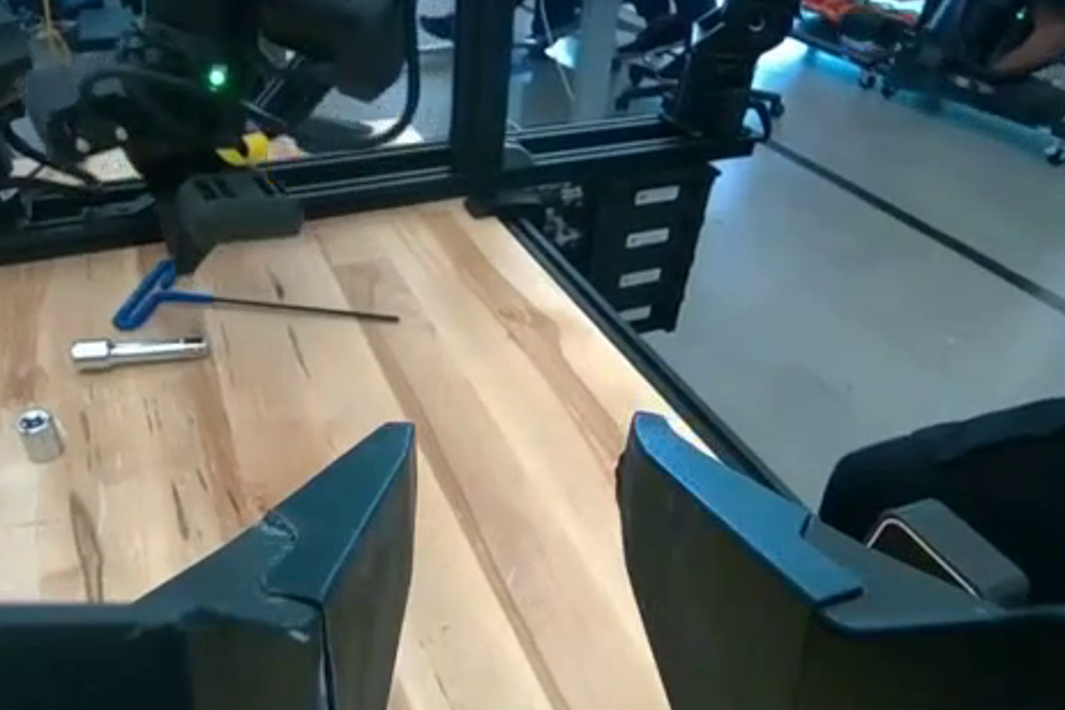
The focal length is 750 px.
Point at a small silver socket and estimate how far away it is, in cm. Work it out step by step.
Location: (40, 432)
Edge pixels: (30, 409), (51, 460)
Apparent size = √((51 − 30)² + (460 − 409)²) = 55 px
Real size ≈ 2.7 cm
Depth = focal length × real size ÷ apparent size = 750 × 2.7 ÷ 55 = 36.8 cm
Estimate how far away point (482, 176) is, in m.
0.602
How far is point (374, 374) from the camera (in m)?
0.424
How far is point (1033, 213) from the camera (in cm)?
229.6
